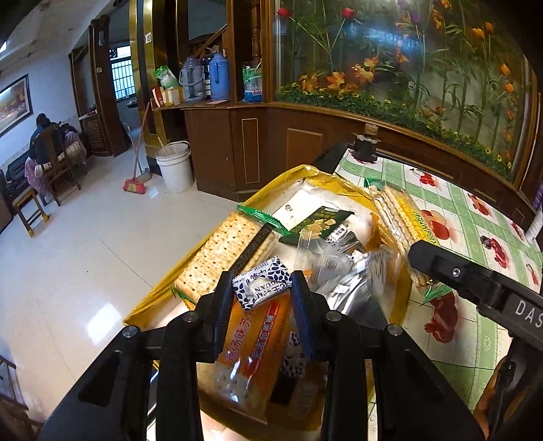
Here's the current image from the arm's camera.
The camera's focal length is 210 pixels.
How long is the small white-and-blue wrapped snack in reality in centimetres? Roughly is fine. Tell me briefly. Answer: It's about 3 cm long.
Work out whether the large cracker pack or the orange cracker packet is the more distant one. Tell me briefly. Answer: Farther: the large cracker pack
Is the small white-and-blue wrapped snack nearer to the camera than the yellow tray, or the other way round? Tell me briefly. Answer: That would be the small white-and-blue wrapped snack.
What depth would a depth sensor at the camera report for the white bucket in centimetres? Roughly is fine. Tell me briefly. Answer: The white bucket sits about 159 cm away.
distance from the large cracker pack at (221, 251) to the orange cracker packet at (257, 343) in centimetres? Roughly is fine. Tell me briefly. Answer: roughly 8 cm
